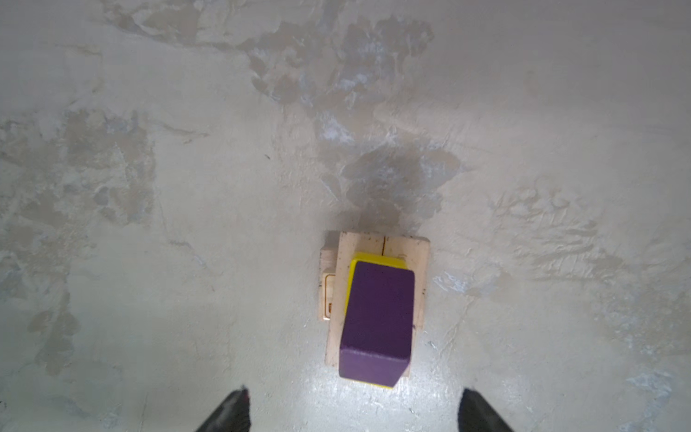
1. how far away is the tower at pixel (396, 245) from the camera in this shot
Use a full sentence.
The picture puts the tower at pixel (396, 245) at a depth of 170 millimetres.
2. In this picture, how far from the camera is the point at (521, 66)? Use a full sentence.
The point at (521, 66) is at a depth of 210 millimetres.
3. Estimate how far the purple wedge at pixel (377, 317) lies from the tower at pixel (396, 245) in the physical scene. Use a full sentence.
Taking depth into account, the tower at pixel (396, 245) and the purple wedge at pixel (377, 317) are 46 millimetres apart.
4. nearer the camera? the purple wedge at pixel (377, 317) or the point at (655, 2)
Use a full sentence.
In the depth comparison of the purple wedge at pixel (377, 317) and the point at (655, 2), the closer one is the purple wedge at pixel (377, 317).
